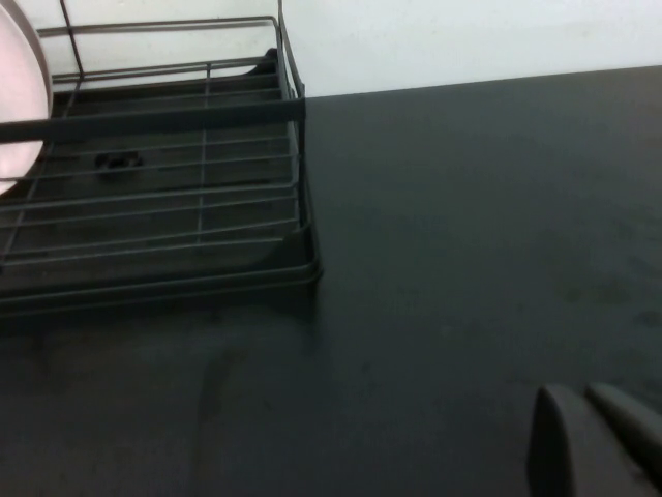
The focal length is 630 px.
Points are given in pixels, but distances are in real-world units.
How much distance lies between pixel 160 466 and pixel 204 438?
0.025 meters

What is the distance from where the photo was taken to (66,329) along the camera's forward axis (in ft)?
1.283

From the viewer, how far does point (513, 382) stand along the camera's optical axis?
14.04 inches

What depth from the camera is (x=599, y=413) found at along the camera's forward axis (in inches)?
3.99

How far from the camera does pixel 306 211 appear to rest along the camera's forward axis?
435mm

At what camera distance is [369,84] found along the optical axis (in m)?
0.676

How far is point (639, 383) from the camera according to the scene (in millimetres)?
356

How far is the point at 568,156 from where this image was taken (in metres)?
0.528

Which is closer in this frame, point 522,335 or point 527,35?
point 522,335

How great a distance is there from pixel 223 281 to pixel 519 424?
20.2 centimetres

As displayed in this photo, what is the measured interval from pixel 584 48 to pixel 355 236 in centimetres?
41.6

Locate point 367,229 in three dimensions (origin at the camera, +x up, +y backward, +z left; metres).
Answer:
(0.024, -0.460, -0.029)

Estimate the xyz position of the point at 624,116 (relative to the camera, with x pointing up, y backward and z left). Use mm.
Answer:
(133, -578, -270)

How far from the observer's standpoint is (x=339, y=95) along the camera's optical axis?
617 millimetres

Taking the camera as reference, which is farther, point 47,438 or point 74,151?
point 74,151

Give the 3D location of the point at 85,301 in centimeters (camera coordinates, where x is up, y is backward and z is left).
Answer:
(-2.6, -40.8, 15.7)

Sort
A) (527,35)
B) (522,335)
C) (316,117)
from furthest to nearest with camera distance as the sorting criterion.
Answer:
(527,35)
(316,117)
(522,335)

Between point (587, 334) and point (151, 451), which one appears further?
point (587, 334)

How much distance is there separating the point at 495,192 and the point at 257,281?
20.6cm

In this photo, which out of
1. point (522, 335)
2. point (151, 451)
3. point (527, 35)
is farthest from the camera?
point (527, 35)

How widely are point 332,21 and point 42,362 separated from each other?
43.1 centimetres

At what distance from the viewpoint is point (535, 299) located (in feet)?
1.327

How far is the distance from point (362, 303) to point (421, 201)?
0.121 meters
